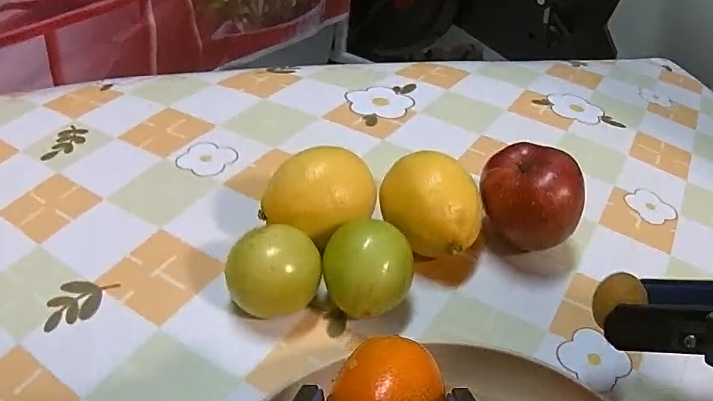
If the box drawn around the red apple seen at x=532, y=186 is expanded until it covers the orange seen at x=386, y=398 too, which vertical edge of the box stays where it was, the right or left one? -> right
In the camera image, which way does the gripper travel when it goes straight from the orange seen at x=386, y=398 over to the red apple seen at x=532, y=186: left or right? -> right
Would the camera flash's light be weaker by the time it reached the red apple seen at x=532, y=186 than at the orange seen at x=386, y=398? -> yes
